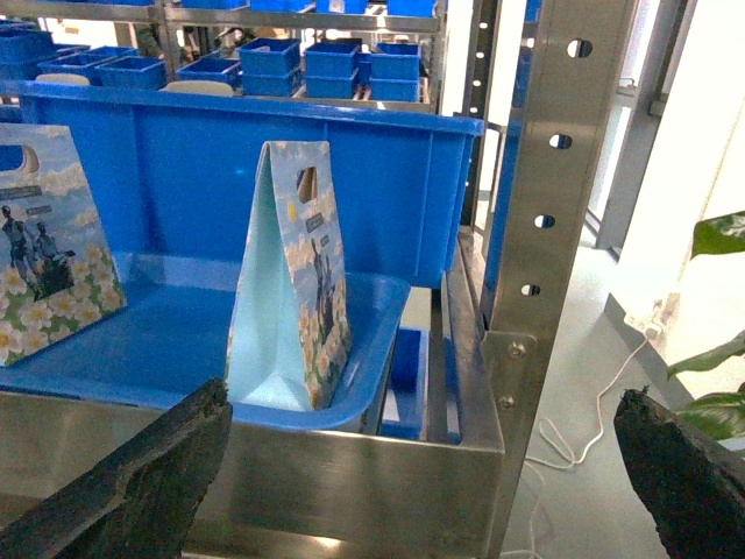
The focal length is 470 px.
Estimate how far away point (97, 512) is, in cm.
6.4
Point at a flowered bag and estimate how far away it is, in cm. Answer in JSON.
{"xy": [61, 285], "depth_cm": 34.3}
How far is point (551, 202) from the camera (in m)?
0.297
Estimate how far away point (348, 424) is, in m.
0.241
